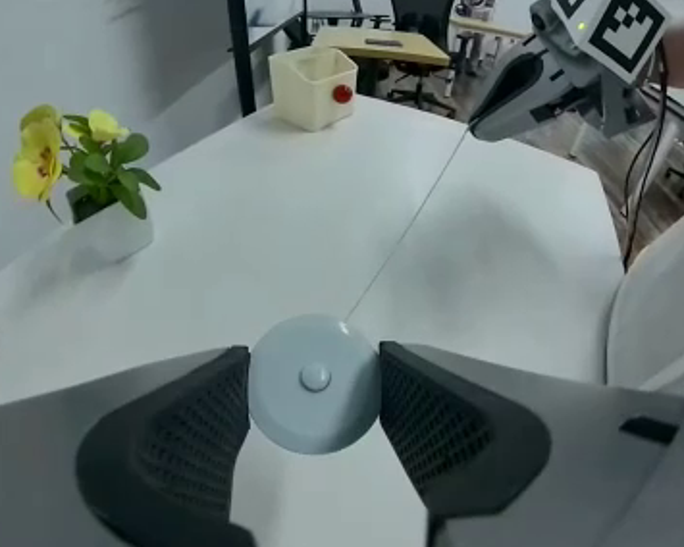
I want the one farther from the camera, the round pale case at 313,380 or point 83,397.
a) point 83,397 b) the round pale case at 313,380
b

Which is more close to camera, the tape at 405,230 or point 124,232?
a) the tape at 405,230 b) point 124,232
b

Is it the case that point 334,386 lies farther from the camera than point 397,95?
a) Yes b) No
b

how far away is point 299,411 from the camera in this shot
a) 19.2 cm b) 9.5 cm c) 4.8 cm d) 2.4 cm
b

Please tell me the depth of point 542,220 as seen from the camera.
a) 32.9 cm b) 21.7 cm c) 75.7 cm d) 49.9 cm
a

